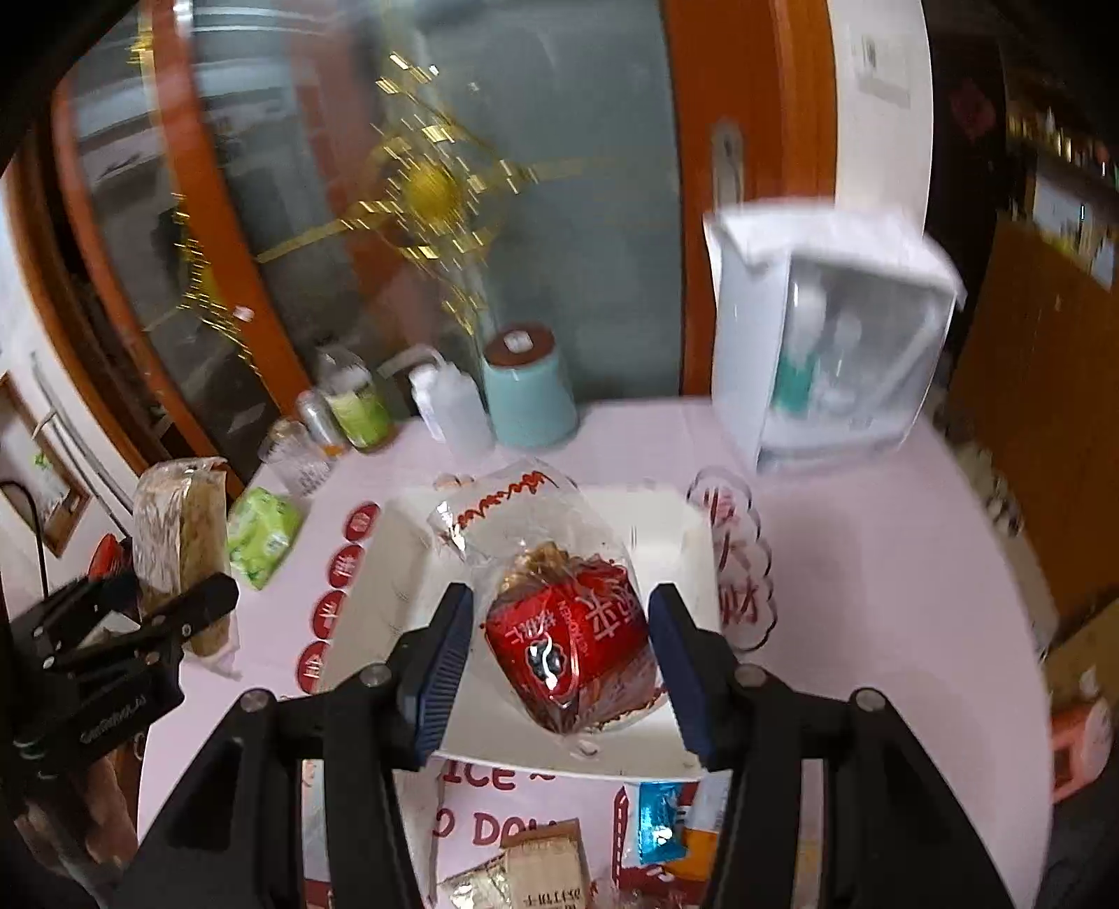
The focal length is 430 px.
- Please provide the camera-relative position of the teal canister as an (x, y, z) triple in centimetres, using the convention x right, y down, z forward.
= (-3.6, -9.7, 50.0)
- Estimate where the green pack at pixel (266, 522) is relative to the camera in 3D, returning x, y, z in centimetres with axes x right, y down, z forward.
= (-40.7, 5.7, 48.7)
